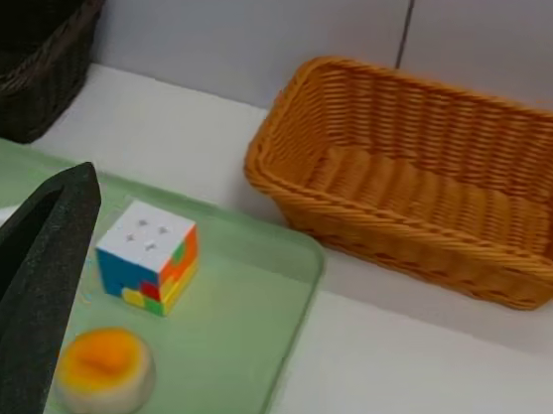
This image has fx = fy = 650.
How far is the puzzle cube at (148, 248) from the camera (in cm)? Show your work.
Actual size ≈ 7.4 cm
Opposite edges: (128, 302), (164, 210)
Apparent size = sqrt((164 - 128)^2 + (302 - 210)^2) = 99 px
Distance = focal length * actual size / apparent size = 650 * 7.4 / 99 = 48.6 cm
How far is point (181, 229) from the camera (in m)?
0.480
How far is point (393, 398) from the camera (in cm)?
45.9
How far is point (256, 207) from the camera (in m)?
0.580
